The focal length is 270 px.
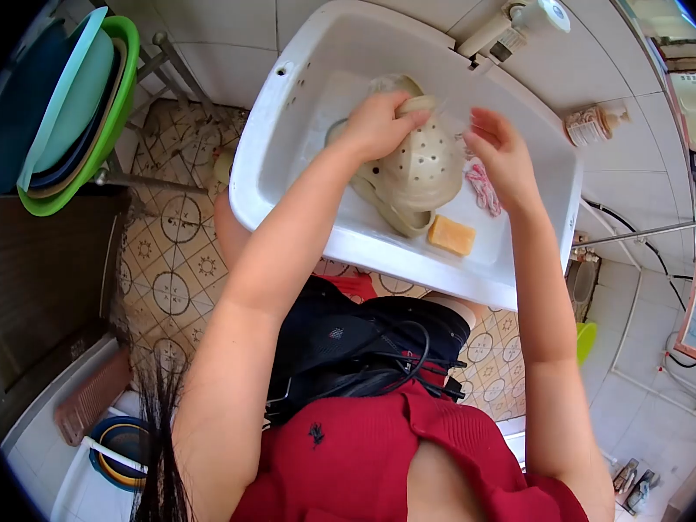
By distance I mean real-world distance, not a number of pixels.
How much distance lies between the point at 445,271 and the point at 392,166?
161 mm

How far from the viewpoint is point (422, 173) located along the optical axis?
30.6cm

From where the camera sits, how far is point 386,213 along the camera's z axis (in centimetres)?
45.7

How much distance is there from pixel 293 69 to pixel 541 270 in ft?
1.25

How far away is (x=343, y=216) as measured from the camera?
20.11 inches

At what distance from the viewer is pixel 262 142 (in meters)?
0.28

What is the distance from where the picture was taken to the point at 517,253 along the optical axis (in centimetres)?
26.7

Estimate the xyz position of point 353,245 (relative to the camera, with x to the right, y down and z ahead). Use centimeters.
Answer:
(0.7, -1.9, 32.3)

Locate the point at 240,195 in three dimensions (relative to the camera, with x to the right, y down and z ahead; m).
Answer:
(-0.125, -0.076, 0.286)

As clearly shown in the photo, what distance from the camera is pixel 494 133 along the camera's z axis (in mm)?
277

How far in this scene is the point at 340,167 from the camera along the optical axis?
0.863 feet

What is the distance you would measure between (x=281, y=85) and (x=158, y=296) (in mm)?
998

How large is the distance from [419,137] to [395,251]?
15.0 cm

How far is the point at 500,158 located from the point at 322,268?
0.83 m

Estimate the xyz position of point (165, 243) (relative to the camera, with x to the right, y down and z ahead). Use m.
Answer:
(-0.714, -0.066, 0.864)

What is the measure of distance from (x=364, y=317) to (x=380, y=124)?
331 mm

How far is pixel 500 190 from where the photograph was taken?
24.7 centimetres

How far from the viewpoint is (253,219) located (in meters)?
0.29
